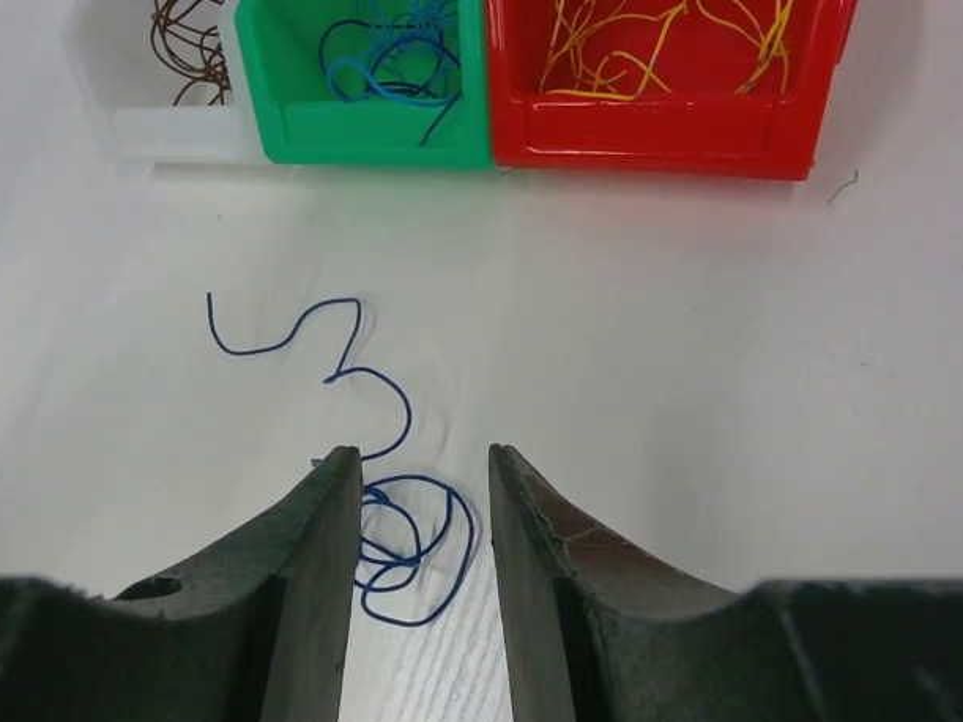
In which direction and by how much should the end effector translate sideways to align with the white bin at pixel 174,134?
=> Looks like 13.4 centimeters to the left.
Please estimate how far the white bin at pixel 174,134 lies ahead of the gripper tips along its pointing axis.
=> Approximately 24.8 centimeters.
